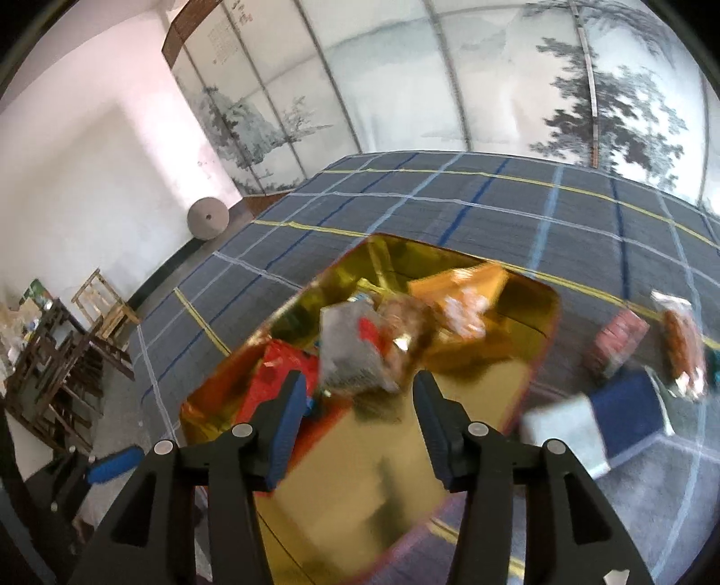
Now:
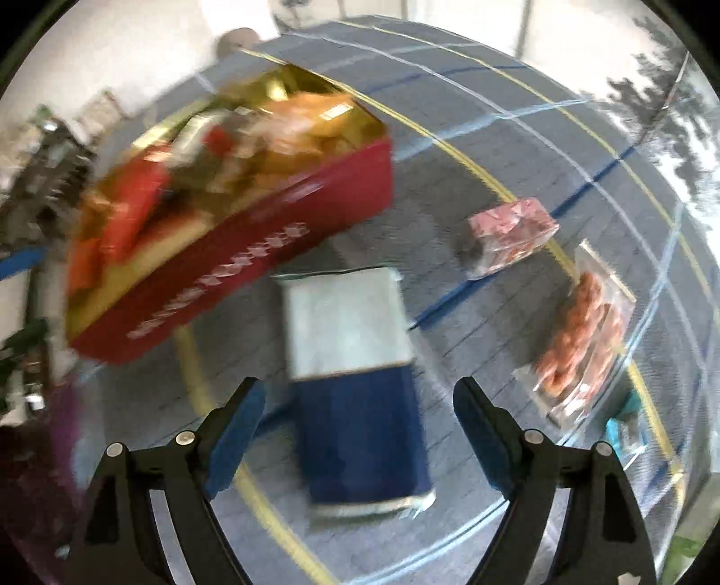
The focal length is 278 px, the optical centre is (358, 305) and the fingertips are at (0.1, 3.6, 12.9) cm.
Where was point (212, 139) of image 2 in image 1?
[367, 334]
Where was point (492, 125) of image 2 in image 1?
[549, 237]
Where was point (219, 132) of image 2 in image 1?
[371, 325]
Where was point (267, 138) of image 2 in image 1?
[450, 325]
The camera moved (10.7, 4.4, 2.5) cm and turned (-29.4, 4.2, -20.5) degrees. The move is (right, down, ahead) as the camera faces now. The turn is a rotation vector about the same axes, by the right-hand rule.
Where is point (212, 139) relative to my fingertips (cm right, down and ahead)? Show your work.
Match in image 1: (367, 334)
Lens distortion: too large to triangulate
Estimated depth ≈ 14.6 cm
Right of the camera ≈ -10.0 cm
Down from the camera ≈ -11.4 cm
From the fingertips = (right, down, depth) - fingertips = (-10.0, -11.4, 14.6) - (0.1, 3.6, 12.9) = (-10.1, -15.0, 1.7) cm
Would the fingertips close on that exact spot? no
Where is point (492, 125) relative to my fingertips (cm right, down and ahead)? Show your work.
Match in image 1: (549, 237)
Lens distortion: too large to triangulate
Estimated depth ≈ 18.9 cm
Right of the camera ≈ 12.1 cm
Down from the camera ≈ -16.2 cm
From the fingertips = (right, down, depth) - fingertips = (12.1, -16.2, 18.9) - (0.1, 3.6, 12.9) = (12.0, -19.8, 6.0) cm
Would the fingertips close on that exact spot? no
